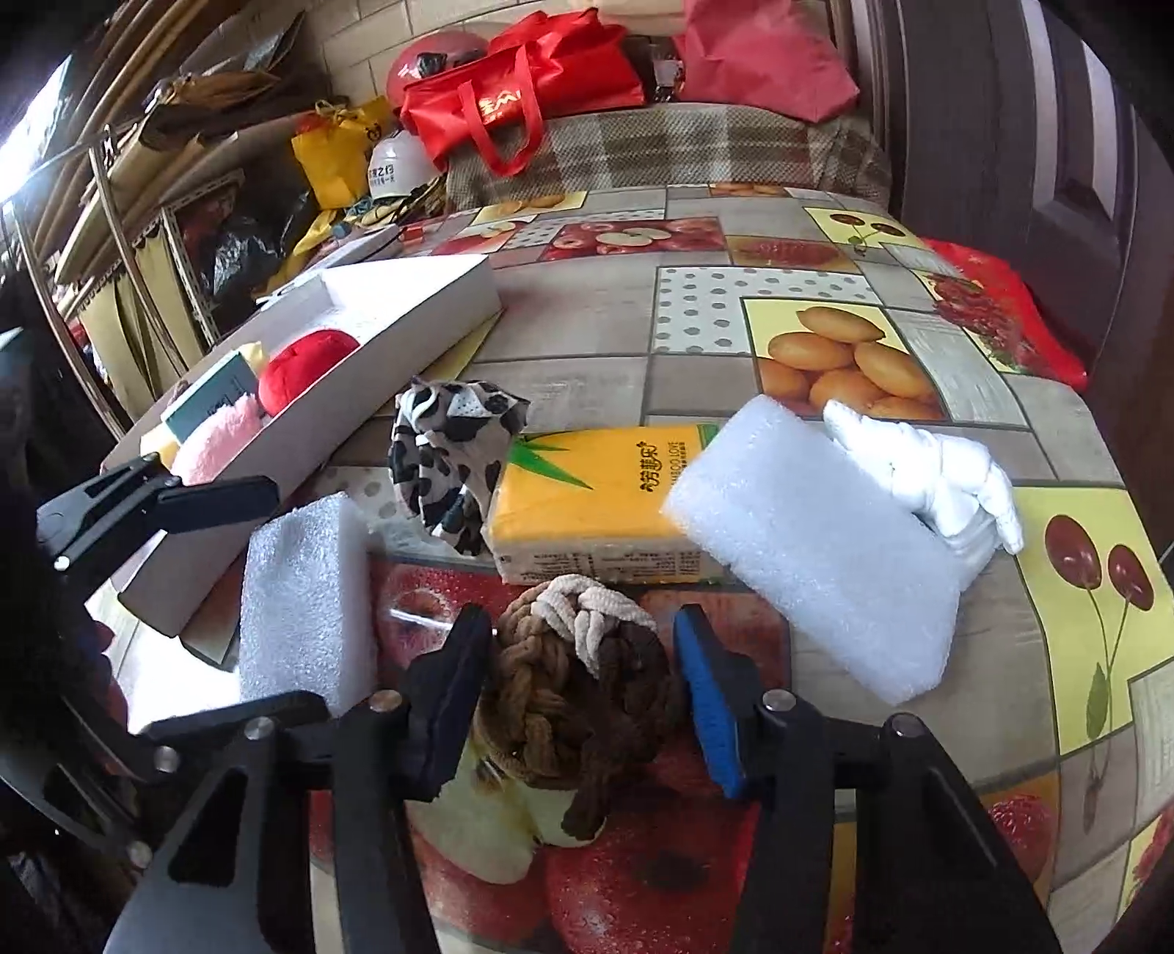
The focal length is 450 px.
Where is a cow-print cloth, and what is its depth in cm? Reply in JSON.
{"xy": [455, 463], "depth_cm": 15.0}
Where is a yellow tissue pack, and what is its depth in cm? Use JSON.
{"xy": [593, 497], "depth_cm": 13.2}
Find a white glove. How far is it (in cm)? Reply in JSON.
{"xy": [932, 470], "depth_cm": 10.9}
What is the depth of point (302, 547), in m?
0.14
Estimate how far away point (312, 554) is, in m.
0.14
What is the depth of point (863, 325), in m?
0.22
